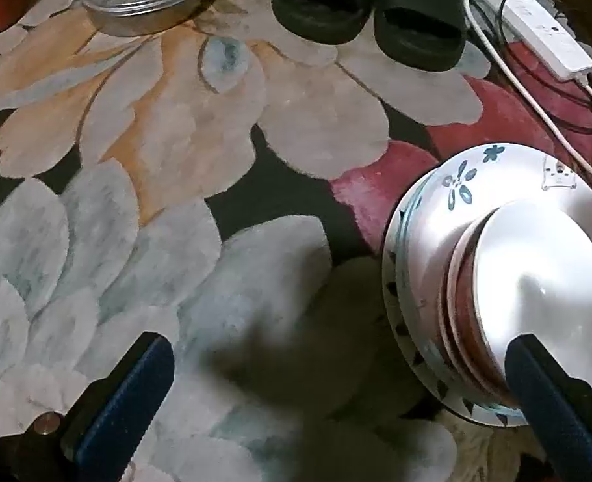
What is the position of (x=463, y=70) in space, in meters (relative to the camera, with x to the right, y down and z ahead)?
(0.171, -0.177, 0.362)

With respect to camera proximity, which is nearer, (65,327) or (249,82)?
(65,327)

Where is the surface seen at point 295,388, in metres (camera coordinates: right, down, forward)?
(-0.002, 0.091, 0.237)

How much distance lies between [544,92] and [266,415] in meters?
0.439

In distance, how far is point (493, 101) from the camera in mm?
351

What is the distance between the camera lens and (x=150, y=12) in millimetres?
303

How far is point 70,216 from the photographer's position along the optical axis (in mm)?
258

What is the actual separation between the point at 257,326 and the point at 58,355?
0.138 m

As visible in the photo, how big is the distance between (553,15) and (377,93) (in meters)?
0.409

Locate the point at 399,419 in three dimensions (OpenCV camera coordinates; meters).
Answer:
(0.064, 0.117, 0.235)

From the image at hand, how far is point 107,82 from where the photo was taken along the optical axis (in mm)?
302

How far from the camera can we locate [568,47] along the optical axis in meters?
0.381

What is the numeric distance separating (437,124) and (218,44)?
0.212m

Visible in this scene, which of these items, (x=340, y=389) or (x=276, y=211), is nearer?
(x=340, y=389)

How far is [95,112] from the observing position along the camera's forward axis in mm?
291

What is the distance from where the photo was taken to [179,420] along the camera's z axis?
0.727ft

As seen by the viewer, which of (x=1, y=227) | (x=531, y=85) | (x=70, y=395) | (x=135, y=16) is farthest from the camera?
(x=531, y=85)

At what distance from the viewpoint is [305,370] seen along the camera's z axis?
24.2cm

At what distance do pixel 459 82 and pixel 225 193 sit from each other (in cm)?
25.6

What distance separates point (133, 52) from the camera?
1.043 ft

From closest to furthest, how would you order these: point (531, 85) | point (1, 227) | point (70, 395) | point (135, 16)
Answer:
point (70, 395) < point (1, 227) < point (135, 16) < point (531, 85)

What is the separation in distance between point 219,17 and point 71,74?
0.153m

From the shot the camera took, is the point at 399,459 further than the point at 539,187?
No
